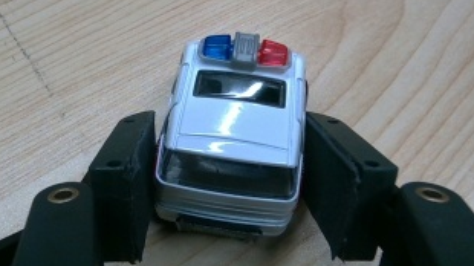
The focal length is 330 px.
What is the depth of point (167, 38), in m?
0.135
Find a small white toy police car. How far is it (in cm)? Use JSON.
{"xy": [228, 161], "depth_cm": 8.3}
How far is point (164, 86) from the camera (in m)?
0.124
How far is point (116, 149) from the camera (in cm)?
7.9
